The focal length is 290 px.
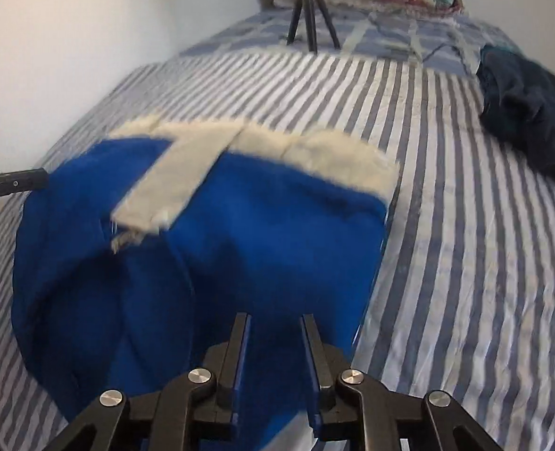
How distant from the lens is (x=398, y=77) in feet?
1.299

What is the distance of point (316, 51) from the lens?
1.609 feet

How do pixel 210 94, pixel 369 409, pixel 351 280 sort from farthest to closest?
pixel 210 94
pixel 351 280
pixel 369 409

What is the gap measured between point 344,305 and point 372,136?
0.226 metres

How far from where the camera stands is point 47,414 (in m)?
0.154

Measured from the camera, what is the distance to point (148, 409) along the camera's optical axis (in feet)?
0.204

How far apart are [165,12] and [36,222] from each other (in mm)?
688

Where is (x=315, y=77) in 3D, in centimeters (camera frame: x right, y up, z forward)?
(6.0, 23.3, 41.5)

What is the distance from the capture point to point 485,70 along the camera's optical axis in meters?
0.289

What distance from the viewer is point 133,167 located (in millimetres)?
237

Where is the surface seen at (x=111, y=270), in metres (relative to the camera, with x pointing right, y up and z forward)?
(-0.117, -0.031, 0.180)

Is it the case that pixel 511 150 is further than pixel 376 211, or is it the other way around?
pixel 511 150

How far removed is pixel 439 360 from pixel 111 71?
762mm

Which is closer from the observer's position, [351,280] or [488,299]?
[351,280]

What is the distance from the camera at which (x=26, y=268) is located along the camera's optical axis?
0.596 ft

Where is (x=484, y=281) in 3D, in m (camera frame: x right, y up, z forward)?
(0.164, -0.041, 0.185)

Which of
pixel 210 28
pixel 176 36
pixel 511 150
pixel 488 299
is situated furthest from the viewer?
pixel 210 28

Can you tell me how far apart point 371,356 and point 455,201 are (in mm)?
164

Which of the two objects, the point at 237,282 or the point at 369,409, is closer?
the point at 369,409

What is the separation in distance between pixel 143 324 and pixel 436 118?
15.06 inches

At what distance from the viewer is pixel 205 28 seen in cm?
73.5

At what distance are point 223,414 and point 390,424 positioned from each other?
0.042 m

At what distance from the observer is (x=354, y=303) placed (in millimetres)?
148
